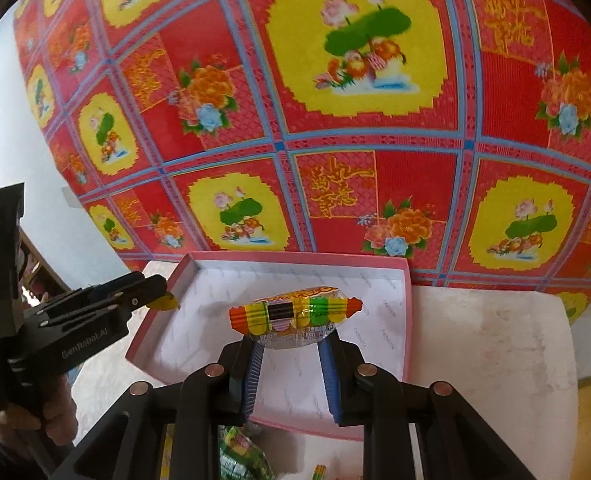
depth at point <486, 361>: 16 centimetres
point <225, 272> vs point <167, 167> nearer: point <167, 167>
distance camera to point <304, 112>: 17 centimetres
